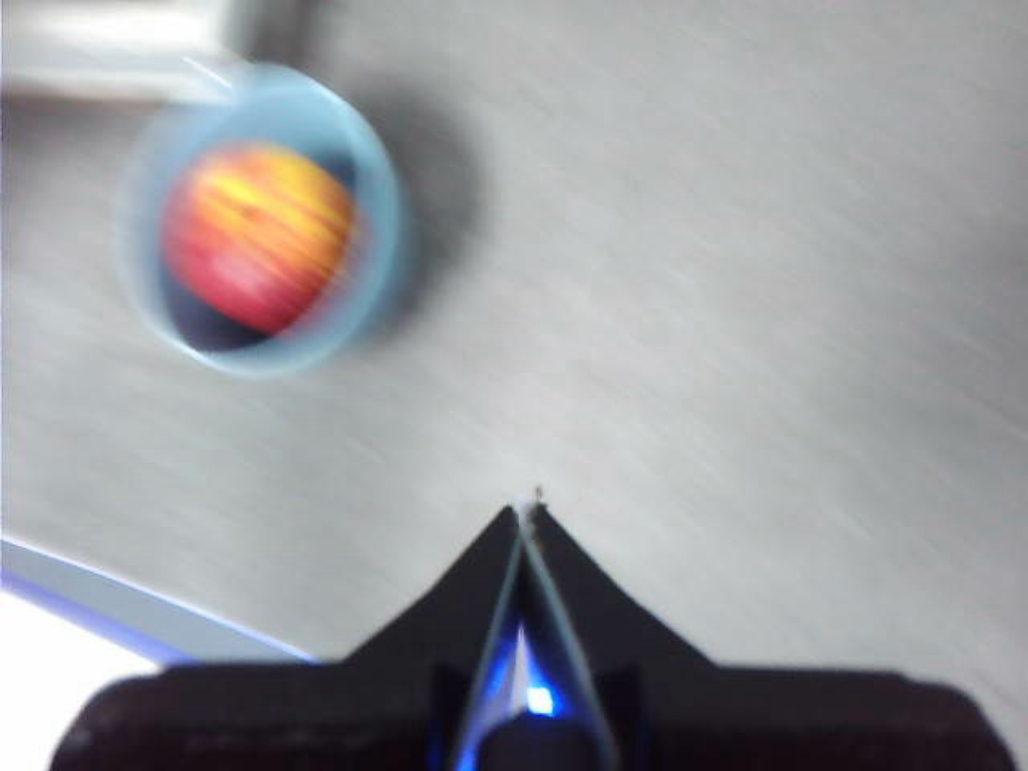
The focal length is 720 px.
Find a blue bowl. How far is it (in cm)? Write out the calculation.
Pixel: (273, 105)
Edges: (195, 108), (330, 353)
Apparent size = sqrt((330 - 195)**2 + (353 - 108)**2) = 280 px
True size ~ 12.4 cm
Depth = focal length * true size / apparent size = 720 * 12.4 / 280 = 31.9 cm
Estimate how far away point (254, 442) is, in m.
0.34
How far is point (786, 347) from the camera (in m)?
0.27
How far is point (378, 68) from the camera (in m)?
0.35
